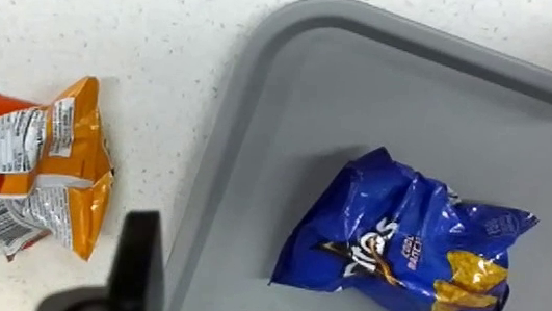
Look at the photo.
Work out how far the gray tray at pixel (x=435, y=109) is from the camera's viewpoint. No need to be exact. 475mm
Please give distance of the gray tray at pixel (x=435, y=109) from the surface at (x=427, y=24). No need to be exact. 52mm
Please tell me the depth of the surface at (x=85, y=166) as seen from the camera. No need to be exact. 458mm
